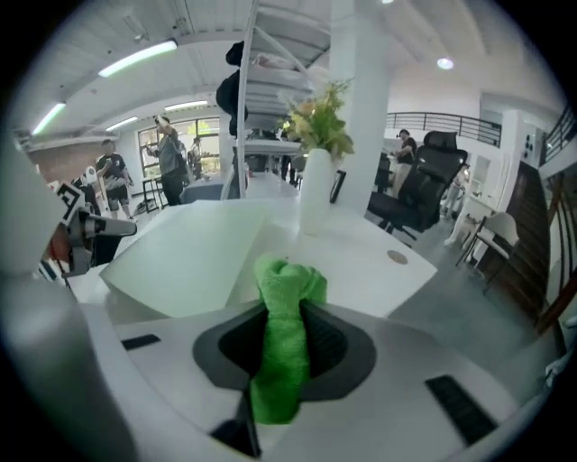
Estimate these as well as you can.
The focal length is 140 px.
> For this image, determine the depth of point (241, 124). Reply in plain English.
Point (241, 124) sits about 20.6 inches away.
> For this image, determine the depth of point (309, 347). Reply in plain English.
Point (309, 347) sits about 3.0 inches away.
> For this image, determine the depth of point (257, 166). Reply in plain English.
Point (257, 166) sits about 98.8 inches away.
